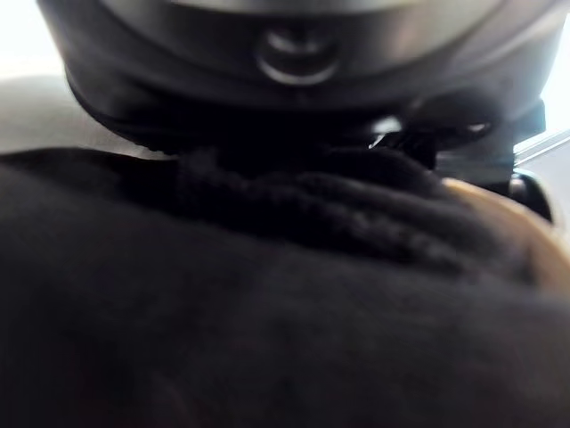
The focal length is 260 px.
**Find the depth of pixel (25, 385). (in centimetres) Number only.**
2.7

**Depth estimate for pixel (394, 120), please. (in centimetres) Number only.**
6.1

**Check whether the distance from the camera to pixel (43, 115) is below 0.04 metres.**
no

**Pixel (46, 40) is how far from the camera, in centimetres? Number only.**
13.2

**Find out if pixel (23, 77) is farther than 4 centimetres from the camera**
yes

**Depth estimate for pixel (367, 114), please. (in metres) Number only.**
0.059

